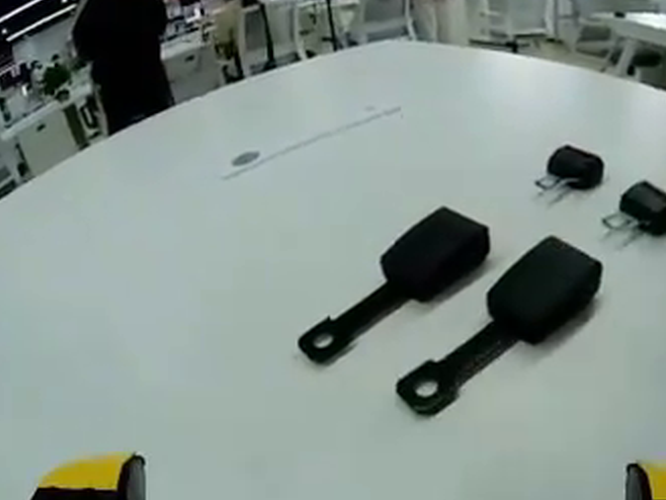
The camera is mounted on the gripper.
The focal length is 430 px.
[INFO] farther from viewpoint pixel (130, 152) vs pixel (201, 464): pixel (130, 152)
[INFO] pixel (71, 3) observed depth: 410.4 centimeters
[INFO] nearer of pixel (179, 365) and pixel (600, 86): pixel (179, 365)
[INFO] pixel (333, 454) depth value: 20.8 centimeters
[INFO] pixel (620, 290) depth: 24.6 centimeters
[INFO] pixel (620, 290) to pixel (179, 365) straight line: 31.0 centimeters
